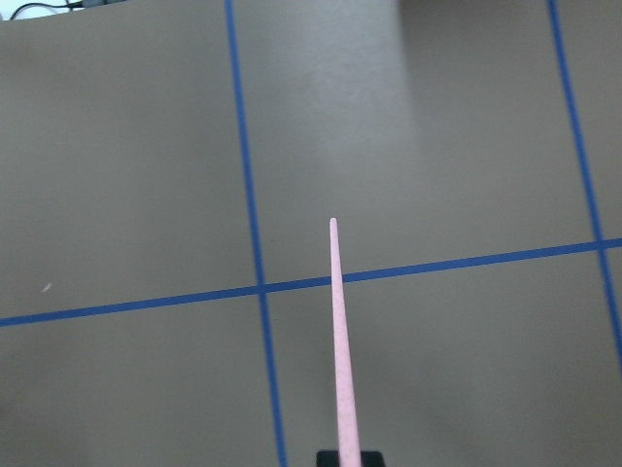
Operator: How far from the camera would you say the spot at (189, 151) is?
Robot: Maybe 56.9 centimeters.
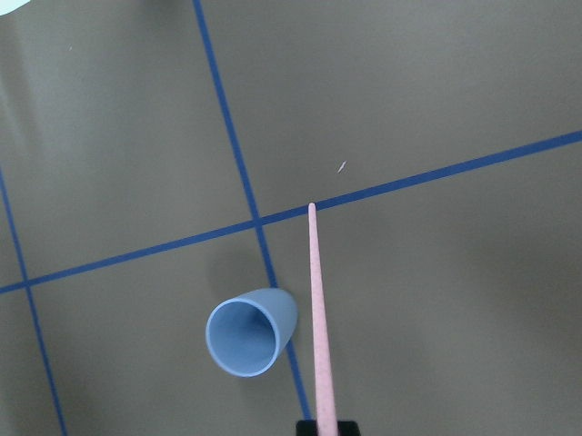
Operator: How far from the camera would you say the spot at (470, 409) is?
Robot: Maybe 45.2 centimeters.
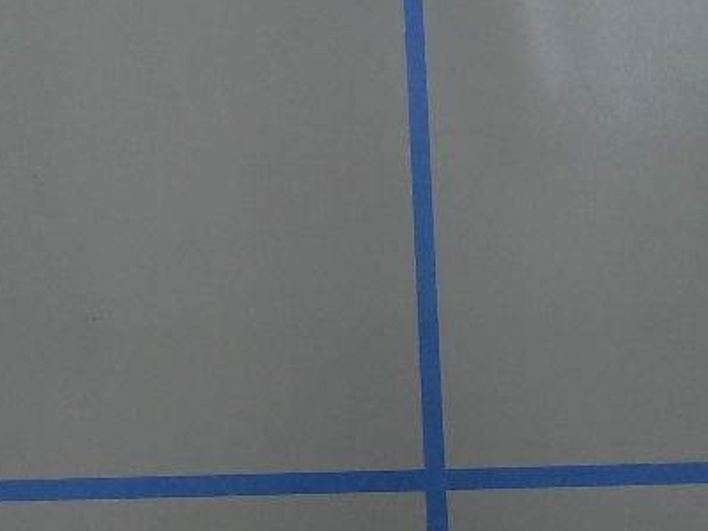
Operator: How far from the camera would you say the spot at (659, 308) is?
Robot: Maybe 41.1 centimeters.
